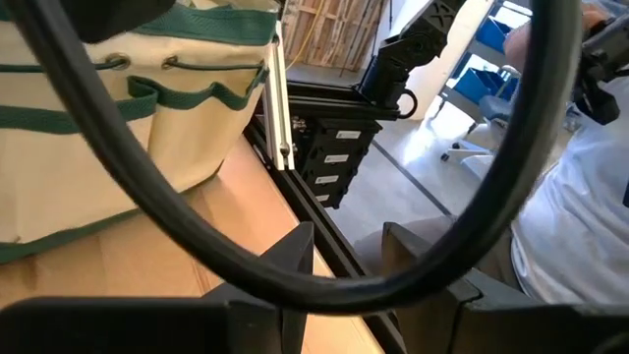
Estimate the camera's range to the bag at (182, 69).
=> 16.2cm
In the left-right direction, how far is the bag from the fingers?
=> 8.0cm left
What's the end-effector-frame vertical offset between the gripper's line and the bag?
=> 5.3cm up
